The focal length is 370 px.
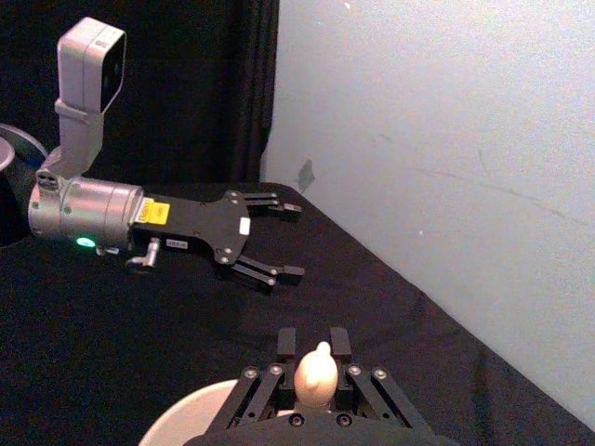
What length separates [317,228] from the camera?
665 mm

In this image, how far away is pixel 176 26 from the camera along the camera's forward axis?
78.1 centimetres

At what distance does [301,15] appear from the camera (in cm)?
75.1

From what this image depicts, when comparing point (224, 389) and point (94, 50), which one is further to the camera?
point (224, 389)

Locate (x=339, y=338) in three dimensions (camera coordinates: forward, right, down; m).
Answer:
(0.149, 0.018, 0.047)

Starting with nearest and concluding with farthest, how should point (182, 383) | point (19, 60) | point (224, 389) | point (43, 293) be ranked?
point (224, 389) < point (182, 383) < point (43, 293) < point (19, 60)

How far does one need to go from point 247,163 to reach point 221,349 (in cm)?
65.6

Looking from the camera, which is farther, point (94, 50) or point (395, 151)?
point (395, 151)

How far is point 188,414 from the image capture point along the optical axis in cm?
23.2

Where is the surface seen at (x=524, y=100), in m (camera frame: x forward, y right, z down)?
(0.380, 0.240, -0.129)

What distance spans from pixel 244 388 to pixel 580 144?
1.251ft

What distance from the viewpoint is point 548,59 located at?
1.171 feet

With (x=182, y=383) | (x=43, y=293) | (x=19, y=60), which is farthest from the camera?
(x=19, y=60)

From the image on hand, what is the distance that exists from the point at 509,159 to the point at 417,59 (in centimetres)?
19.5

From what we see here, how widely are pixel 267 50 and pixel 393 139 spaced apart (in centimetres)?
46.0

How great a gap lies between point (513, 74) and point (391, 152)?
0.648 ft

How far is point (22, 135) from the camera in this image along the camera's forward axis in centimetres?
31.4

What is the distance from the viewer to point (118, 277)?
447 millimetres

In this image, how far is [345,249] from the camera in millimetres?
602

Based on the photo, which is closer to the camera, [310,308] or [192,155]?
[310,308]

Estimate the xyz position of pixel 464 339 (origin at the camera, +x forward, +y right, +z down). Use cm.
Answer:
(43.4, 20.1, 13.9)

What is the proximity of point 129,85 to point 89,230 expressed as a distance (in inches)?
23.93

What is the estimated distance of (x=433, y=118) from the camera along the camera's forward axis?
48.4 cm
